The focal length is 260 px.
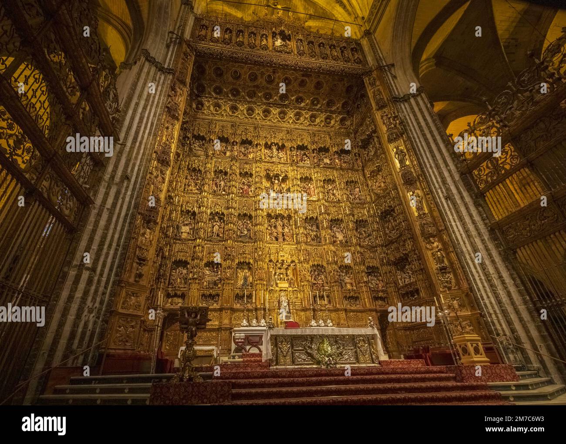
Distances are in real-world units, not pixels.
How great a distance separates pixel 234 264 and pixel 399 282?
284 inches

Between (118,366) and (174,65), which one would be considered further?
(174,65)

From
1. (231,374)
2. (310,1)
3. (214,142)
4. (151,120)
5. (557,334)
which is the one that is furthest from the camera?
(310,1)

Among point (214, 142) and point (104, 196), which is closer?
point (104, 196)

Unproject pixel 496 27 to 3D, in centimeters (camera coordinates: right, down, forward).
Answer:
(1091, -993, 1344)

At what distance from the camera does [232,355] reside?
28.7 ft

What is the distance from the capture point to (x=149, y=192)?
8.60 m

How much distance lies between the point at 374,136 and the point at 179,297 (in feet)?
39.5

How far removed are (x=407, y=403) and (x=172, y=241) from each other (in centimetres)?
990

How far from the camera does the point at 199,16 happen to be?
47.4ft

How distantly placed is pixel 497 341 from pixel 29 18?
42.1 ft

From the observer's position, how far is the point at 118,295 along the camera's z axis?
675 cm

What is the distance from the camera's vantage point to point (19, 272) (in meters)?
4.63

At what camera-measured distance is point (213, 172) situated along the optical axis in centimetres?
1355

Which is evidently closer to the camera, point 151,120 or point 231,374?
point 231,374

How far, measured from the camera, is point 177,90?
1130cm

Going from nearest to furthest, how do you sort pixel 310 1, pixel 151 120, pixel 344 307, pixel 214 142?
pixel 151 120, pixel 344 307, pixel 214 142, pixel 310 1

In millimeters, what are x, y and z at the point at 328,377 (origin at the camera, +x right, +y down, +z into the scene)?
(915, 3129, 5289)

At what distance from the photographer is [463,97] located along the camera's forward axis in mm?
16578

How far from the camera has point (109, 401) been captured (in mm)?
4406

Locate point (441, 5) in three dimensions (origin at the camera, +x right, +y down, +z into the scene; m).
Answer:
(7.88, -10.81, 13.10)

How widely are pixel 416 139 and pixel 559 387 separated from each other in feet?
29.0

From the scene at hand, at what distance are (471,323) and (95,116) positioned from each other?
1195 centimetres
